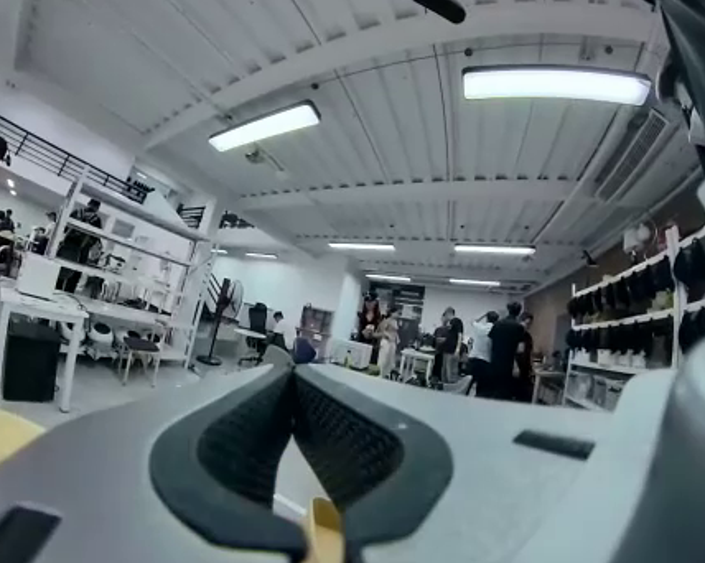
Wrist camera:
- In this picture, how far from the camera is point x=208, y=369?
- Approx. 316.9 centimeters.
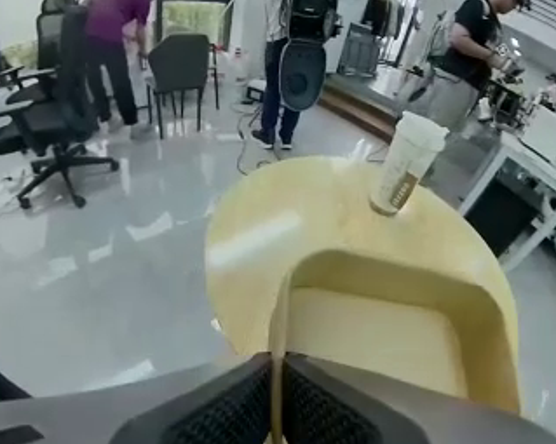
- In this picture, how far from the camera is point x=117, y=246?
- Approx. 120.9 centimeters.
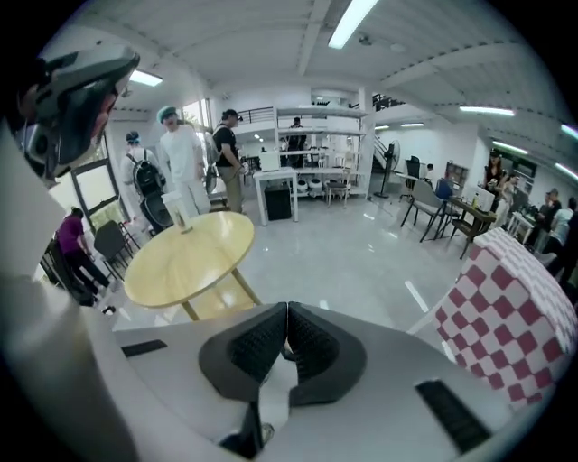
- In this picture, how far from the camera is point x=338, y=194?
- Approx. 297.6 centimeters.
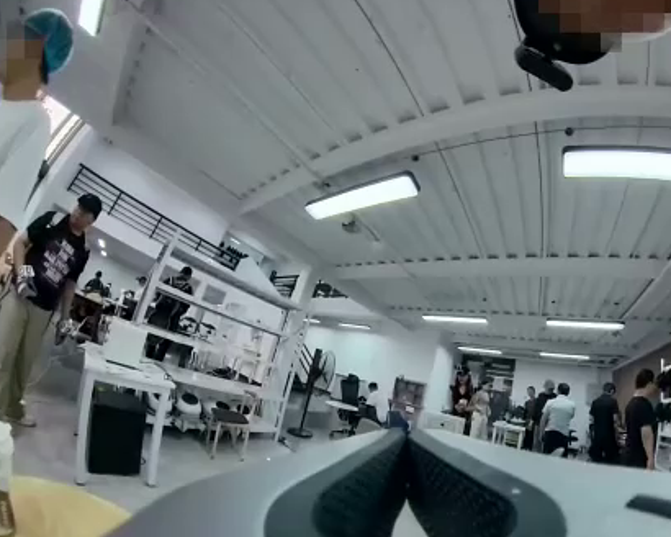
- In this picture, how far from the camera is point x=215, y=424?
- Approx. 235.6 centimeters.
